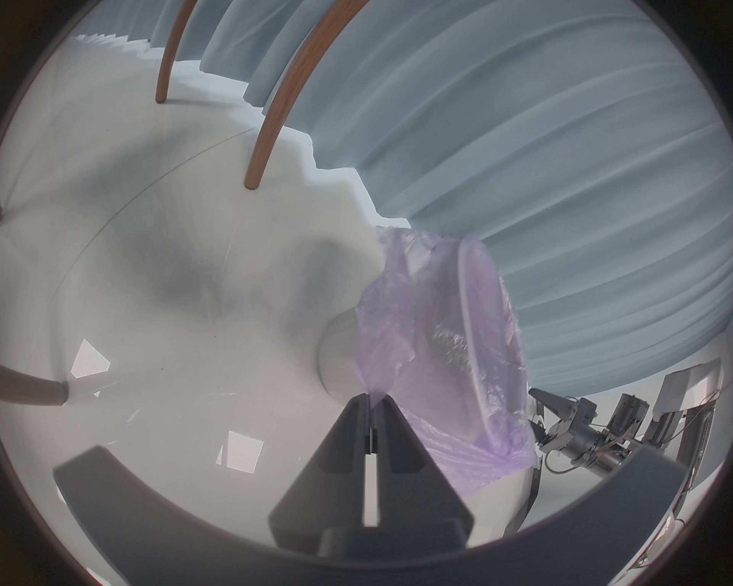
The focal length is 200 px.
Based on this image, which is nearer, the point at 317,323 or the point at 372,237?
the point at 317,323

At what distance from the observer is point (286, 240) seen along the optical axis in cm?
32.1

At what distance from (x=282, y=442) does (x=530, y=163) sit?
2.298ft

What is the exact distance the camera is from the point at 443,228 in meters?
0.503

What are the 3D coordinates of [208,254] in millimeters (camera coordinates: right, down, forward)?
(-220, -55, 230)

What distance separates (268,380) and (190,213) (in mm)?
269

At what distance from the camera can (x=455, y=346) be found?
0.097m

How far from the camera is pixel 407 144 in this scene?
1.247 ft

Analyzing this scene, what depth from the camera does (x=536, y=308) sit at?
2.075ft

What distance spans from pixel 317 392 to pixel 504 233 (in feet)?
1.996

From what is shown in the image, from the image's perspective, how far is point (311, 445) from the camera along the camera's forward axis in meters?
0.236

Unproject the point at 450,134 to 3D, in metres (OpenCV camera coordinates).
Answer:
(0.173, -0.323, 0.315)

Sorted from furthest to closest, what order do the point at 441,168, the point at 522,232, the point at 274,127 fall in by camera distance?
the point at 522,232, the point at 441,168, the point at 274,127

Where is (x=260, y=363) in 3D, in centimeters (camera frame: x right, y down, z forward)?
(-14.0, 9.4, 23.7)

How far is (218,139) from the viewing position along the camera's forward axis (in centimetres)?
27.3

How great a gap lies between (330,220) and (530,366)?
143.2 centimetres

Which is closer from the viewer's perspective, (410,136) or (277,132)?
(277,132)

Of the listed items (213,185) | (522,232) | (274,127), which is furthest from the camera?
(522,232)

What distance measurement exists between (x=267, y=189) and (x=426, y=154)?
333 millimetres

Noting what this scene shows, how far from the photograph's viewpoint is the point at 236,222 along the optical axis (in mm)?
270

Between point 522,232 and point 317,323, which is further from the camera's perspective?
point 522,232

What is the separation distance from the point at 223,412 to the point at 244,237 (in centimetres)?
24.8

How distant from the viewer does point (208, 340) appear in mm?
202
